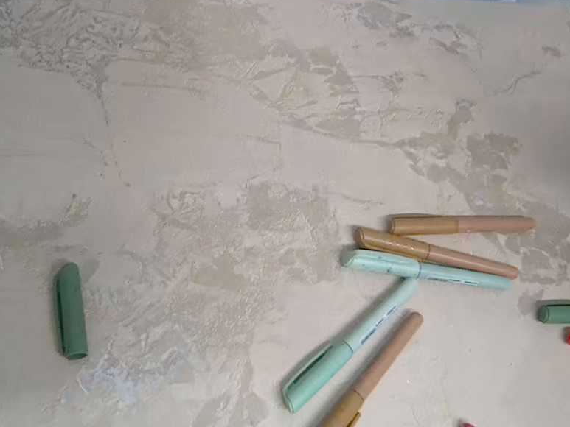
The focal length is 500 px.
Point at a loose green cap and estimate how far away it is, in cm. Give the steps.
Position in the image: (70, 311)
Edges: (64, 262), (73, 360)
Apparent size = sqrt((73 - 64)^2 + (360 - 262)^2) = 98 px
Real size ≈ 6.0 cm
Distance from the camera = focal length * real size / apparent size = 500 * 6.0 / 98 = 30.6 cm
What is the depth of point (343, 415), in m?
0.316
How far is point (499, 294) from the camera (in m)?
0.396
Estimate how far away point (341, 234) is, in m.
0.386
